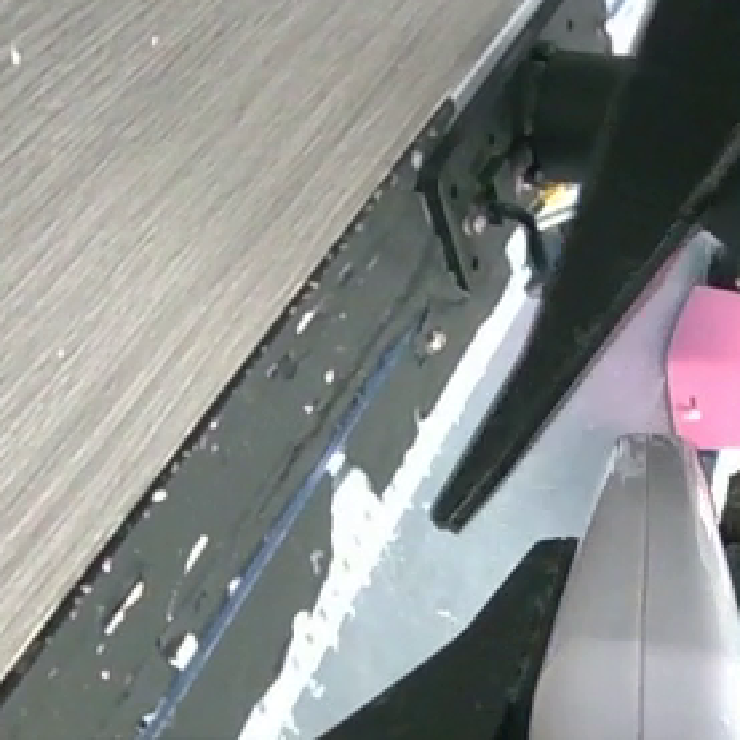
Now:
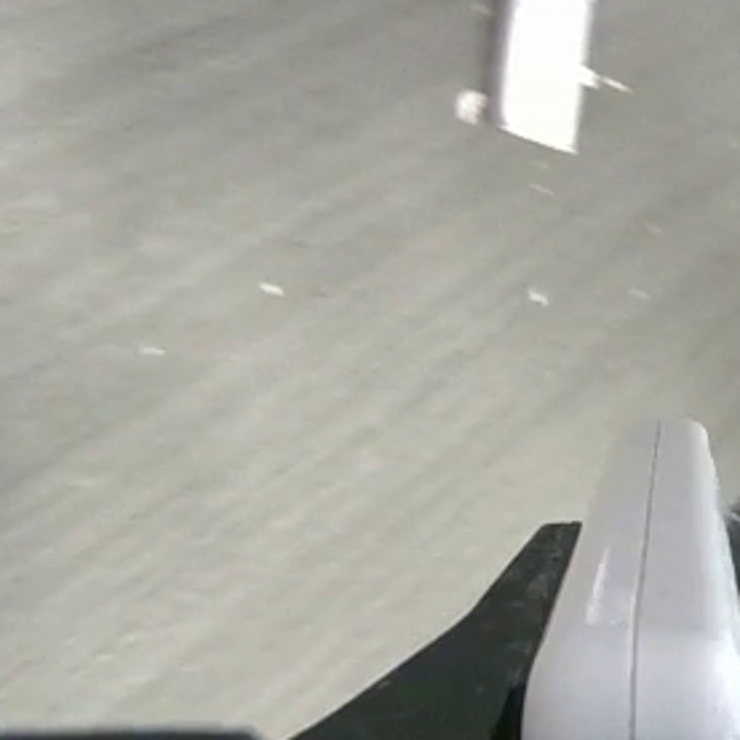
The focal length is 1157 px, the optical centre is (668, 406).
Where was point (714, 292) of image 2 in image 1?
[253, 30]
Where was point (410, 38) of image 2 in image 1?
out of view
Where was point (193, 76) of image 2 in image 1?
out of view
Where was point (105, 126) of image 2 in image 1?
out of view
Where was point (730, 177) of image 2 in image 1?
out of view
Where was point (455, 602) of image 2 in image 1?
out of view
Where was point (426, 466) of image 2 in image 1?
out of view
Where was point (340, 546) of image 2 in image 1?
out of view
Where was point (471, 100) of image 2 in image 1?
out of view
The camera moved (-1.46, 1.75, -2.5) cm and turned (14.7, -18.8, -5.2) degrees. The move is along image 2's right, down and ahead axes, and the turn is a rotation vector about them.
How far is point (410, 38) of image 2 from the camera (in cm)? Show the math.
Same point in image 1: out of view, so can't triangulate
Depth ≈ 30.9 cm
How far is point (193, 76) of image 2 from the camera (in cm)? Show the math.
Same point in image 1: out of view, so can't triangulate
Depth ≈ 26.2 cm
